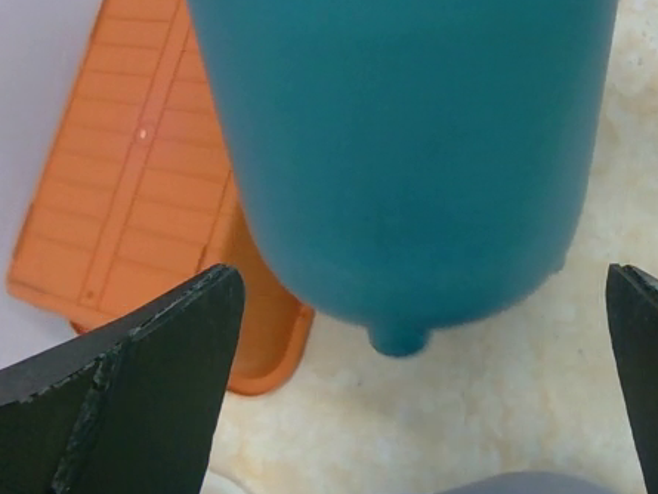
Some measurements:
(1) To slip past the orange bin at (135, 221) without contact, should the gripper travel along the right or left part of the frame?
A. right
B. left
Solution: A
(2) Which way, right or left, is the correct direction to pan the camera to centre the orange bin at (135, 221)?
A. left
B. right
Solution: A
